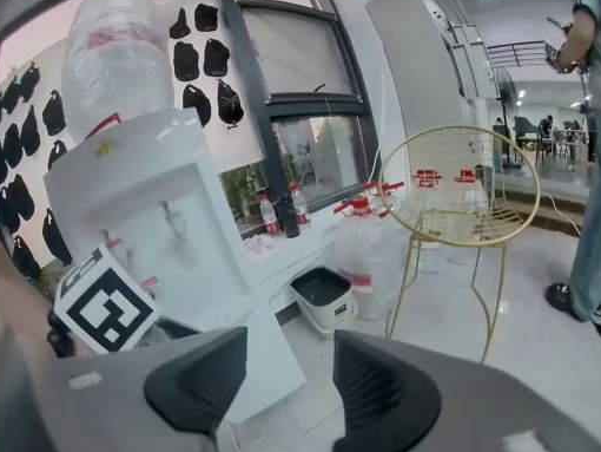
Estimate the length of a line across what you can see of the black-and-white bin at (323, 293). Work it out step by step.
Real size ≈ 30.1 cm
Edge pixels: (307, 270), (344, 325)
Size in pixels = √((344 − 307)² + (325 − 270)²) = 66 px
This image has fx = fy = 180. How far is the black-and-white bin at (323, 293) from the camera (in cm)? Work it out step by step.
Depth = focal length × real size ÷ size in pixels = 180 × 30.1 ÷ 66 = 82.1 cm
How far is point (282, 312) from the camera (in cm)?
84.9
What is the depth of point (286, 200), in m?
0.820
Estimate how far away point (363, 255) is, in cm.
63.0
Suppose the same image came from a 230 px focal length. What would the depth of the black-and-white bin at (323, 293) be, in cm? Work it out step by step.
Depth = focal length × real size ÷ size in pixels = 230 × 30.1 ÷ 66 = 104.9 cm
